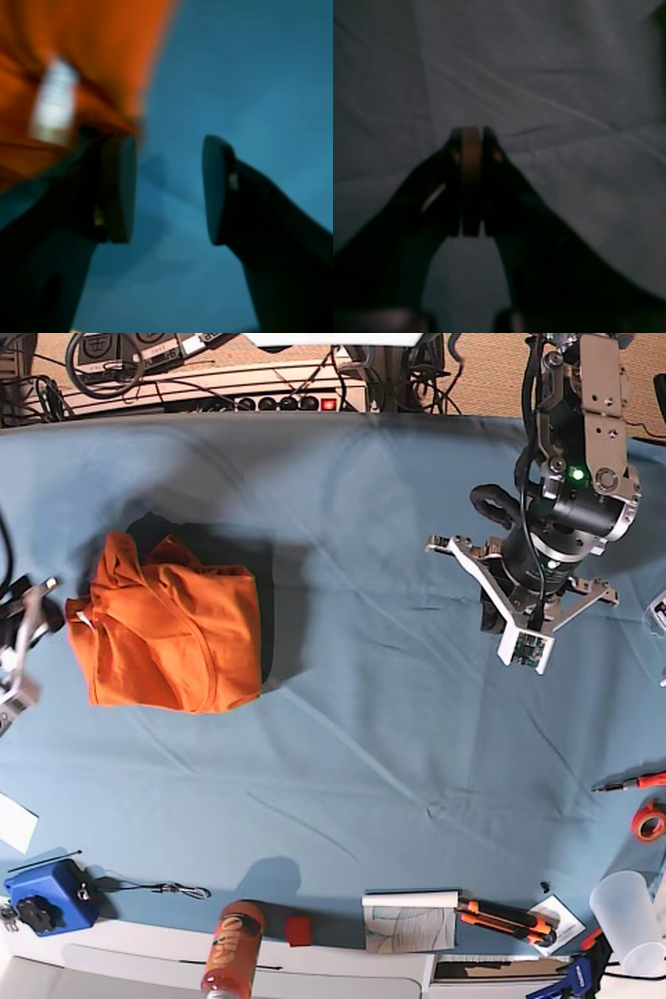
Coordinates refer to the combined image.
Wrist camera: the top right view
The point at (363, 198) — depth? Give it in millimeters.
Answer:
183
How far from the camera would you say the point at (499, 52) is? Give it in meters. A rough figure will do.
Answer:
0.21
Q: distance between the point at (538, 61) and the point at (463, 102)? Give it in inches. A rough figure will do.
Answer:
3
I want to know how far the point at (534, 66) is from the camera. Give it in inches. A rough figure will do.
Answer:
8
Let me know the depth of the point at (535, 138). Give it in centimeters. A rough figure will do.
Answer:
20
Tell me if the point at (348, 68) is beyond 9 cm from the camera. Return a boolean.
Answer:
true
